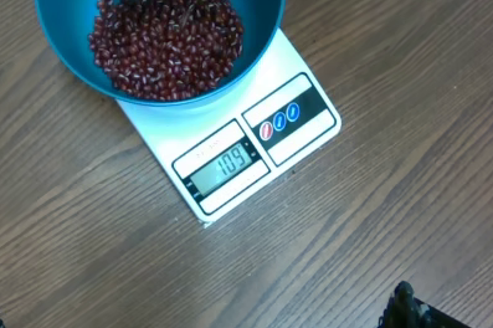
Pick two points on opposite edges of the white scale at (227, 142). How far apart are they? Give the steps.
True size ≈ 15.4 cm
Edges: (161, 166), (306, 66)
Size in pixels = √((306 − 161)² + (166 − 66)²) = 176 px
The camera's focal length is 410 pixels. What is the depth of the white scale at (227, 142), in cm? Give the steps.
Distance from the camera = focal length × true size / size in pixels = 410 × 15.4 / 176 = 35.9 cm
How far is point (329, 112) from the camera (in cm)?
35.4
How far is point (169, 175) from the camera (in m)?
0.341
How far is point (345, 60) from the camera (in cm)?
37.7
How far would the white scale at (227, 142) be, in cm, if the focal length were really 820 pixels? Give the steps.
Distance from the camera = focal length × true size / size in pixels = 820 × 15.4 / 176 = 71.8 cm
